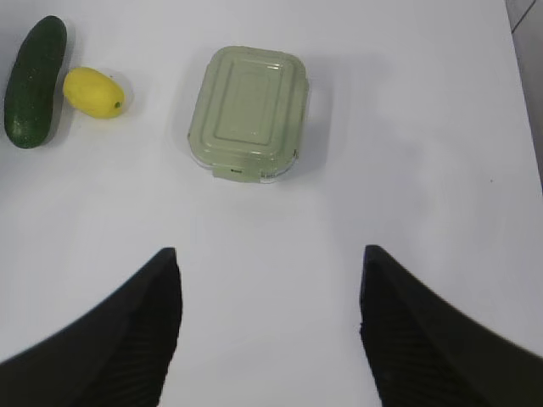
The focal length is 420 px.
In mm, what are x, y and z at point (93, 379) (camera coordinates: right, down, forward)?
(-27, 29, 63)

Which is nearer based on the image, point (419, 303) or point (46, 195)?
point (419, 303)

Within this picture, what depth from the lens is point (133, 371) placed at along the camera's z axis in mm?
82

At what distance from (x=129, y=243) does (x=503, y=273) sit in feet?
1.192

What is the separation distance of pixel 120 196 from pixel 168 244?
0.237ft

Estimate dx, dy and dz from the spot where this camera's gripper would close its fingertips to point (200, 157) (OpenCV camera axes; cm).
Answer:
(-6.6, -5.4, 26.4)

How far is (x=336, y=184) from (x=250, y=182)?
9.0 centimetres

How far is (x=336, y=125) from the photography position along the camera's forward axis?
0.467 m

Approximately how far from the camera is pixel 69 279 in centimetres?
38.6

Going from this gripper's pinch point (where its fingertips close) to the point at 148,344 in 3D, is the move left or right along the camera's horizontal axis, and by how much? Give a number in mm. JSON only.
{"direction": "left", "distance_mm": 26}

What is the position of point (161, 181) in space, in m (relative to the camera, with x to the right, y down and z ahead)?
(-0.116, -0.006, 0.430)

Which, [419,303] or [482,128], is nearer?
[419,303]

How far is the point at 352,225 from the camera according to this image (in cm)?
42.0

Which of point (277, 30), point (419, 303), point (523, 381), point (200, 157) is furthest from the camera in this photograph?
point (277, 30)

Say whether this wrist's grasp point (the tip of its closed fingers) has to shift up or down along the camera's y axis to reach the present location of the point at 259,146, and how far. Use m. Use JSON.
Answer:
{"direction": "up", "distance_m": 0.065}

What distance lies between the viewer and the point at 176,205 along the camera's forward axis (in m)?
0.420

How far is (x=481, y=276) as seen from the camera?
40.5 cm

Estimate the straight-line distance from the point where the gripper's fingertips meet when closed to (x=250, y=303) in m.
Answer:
0.276

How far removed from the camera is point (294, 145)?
39.7cm

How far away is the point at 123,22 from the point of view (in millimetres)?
514

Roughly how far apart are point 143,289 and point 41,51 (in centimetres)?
46.8

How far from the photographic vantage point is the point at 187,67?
49.1 centimetres

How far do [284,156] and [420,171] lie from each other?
0.159 m

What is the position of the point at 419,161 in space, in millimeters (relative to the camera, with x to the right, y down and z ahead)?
(158, -29, 453)

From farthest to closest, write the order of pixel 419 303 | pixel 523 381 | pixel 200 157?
pixel 200 157 → pixel 419 303 → pixel 523 381

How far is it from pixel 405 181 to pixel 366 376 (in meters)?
0.197
